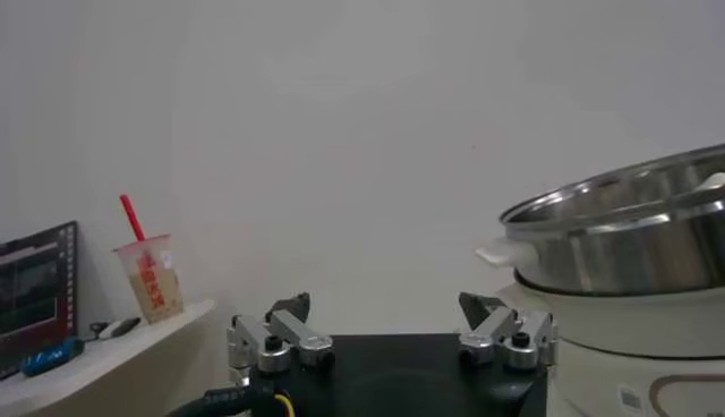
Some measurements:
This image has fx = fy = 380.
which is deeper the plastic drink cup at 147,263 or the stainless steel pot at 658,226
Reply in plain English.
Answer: Ranking the plastic drink cup at 147,263 and the stainless steel pot at 658,226 by depth, the farther comes out as the plastic drink cup.
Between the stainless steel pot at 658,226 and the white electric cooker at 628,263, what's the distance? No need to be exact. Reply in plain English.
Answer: The direct distance between the stainless steel pot at 658,226 and the white electric cooker at 628,263 works out to 4 cm.
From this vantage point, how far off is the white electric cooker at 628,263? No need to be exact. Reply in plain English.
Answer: Along the camera's viewing axis, the white electric cooker at 628,263 is 31 cm out.
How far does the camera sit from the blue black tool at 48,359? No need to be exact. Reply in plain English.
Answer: The blue black tool at 48,359 has a depth from the camera of 51 cm.
